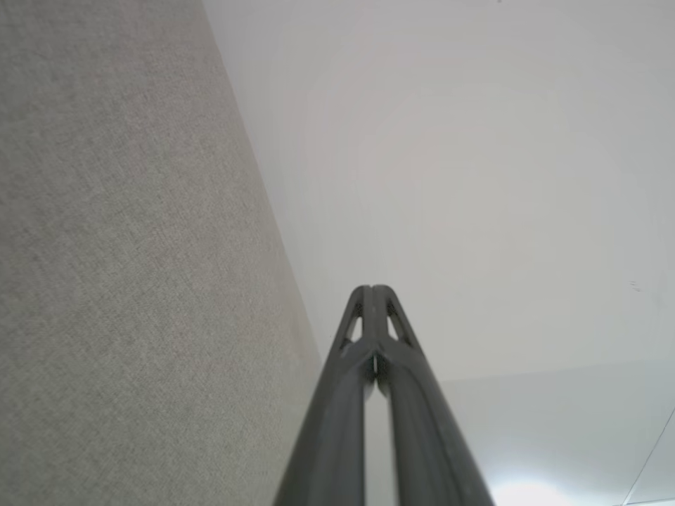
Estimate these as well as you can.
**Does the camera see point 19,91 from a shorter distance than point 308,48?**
Yep.

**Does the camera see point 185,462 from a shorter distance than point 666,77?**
Yep.

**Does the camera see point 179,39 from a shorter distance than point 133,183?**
Nope.

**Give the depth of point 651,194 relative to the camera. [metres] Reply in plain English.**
Relative to the camera, point 651,194 sits at a depth of 0.454 meters.

